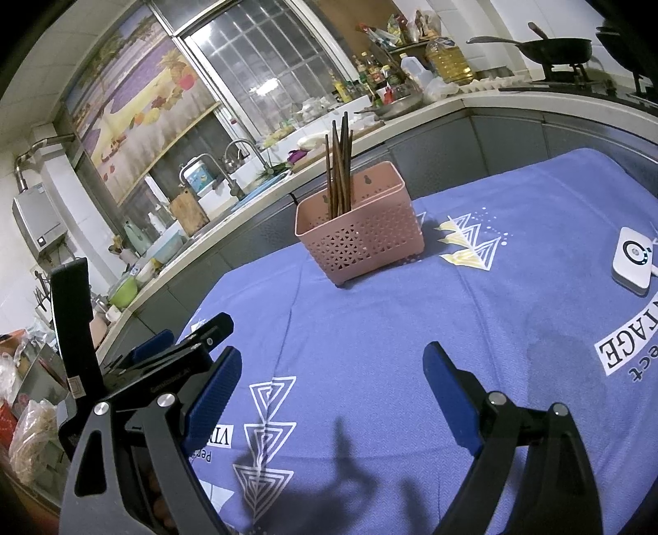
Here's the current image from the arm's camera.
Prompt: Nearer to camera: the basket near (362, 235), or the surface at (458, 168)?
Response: basket near (362, 235)

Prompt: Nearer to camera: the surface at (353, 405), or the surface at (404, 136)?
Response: surface at (353, 405)

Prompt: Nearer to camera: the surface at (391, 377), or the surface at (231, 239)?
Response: surface at (391, 377)

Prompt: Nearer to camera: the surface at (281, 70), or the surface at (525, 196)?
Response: surface at (525, 196)

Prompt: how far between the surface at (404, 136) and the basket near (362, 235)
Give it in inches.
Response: 25.8

